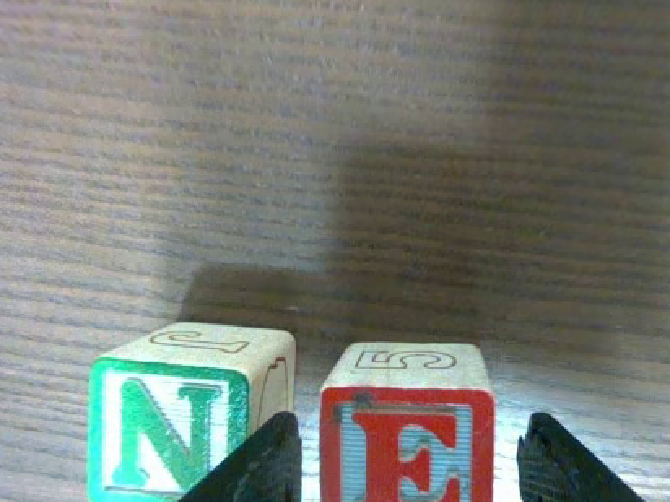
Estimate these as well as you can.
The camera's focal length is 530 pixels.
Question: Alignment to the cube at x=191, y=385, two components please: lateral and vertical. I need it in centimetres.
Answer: Left: 3.7 cm, then up: 1.1 cm.

